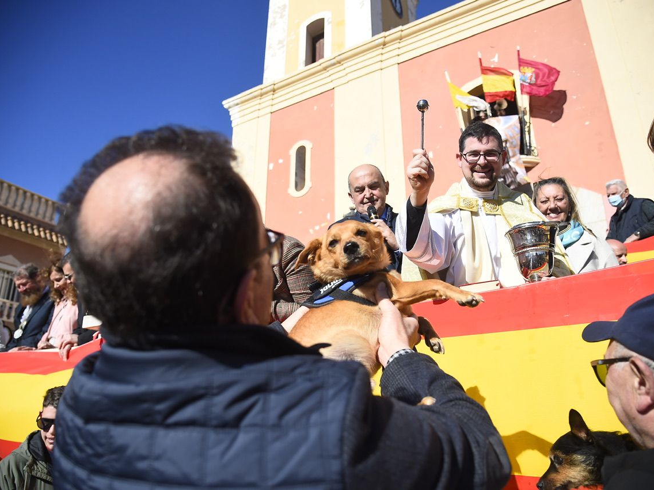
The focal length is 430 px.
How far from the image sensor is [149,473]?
75 centimetres

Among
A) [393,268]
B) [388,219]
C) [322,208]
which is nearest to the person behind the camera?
[393,268]

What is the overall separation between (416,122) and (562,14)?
3553 millimetres

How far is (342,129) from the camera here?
36.9 ft

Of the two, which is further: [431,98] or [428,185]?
[431,98]

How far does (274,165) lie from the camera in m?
12.4

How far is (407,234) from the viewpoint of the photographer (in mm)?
2881

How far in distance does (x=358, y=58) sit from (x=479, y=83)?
354 centimetres

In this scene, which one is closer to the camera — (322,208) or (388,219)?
(388,219)

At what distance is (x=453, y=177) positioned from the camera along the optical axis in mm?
9200

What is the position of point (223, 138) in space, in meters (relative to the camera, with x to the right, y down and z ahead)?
(-0.24, -0.24, 0.99)

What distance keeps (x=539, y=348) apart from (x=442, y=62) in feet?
31.3

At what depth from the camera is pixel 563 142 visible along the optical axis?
8.30m

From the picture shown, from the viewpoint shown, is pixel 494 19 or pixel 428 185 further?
pixel 494 19

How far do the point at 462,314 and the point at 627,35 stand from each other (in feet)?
28.3

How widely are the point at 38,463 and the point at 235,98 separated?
12367mm

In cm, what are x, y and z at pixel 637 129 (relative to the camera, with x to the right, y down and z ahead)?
(551, -206, 761)

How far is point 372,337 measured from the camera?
2.33m

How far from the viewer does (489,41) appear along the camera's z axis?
31.4ft

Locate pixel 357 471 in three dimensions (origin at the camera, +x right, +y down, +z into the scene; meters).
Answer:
(0.05, 0.38, 0.72)

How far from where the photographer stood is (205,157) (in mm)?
882

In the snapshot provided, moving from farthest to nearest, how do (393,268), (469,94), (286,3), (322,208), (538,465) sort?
1. (286,3)
2. (322,208)
3. (469,94)
4. (393,268)
5. (538,465)

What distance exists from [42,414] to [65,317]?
6.20 feet
